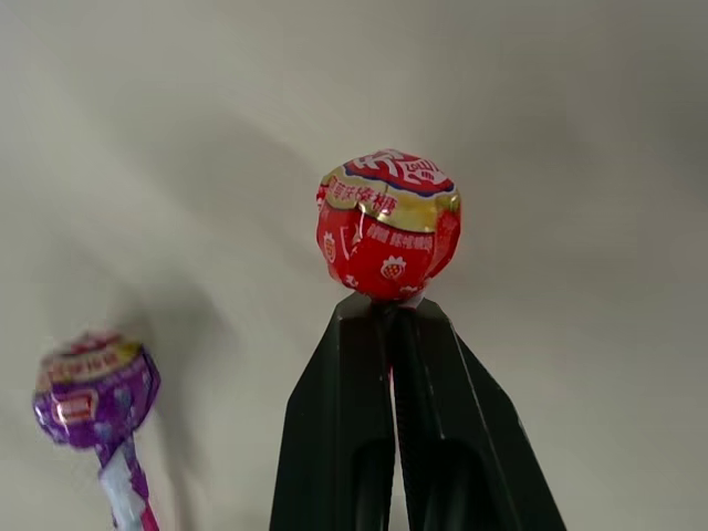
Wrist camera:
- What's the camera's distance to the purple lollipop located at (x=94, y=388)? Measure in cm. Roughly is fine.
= 12
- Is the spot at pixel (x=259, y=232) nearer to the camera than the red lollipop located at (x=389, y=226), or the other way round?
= red lollipop located at (x=389, y=226)
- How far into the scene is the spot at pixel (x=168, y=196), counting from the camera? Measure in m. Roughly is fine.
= 0.12
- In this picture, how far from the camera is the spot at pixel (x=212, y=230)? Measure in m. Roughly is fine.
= 0.12
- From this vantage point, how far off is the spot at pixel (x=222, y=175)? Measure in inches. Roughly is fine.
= 5
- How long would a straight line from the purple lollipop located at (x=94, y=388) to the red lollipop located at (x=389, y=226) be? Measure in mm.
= 99
